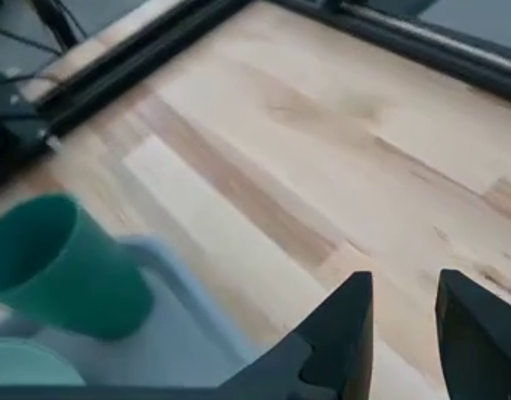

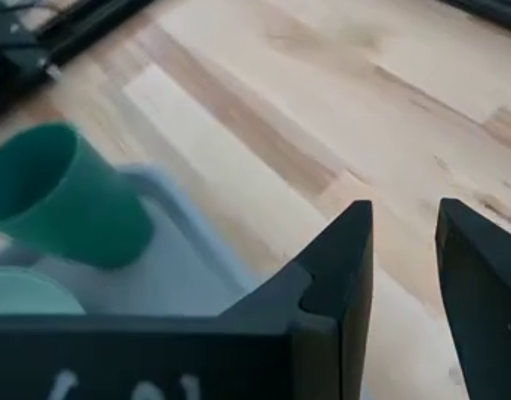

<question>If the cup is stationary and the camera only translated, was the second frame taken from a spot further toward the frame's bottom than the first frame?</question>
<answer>yes</answer>
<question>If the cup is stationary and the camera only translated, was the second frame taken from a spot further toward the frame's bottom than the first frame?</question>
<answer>yes</answer>
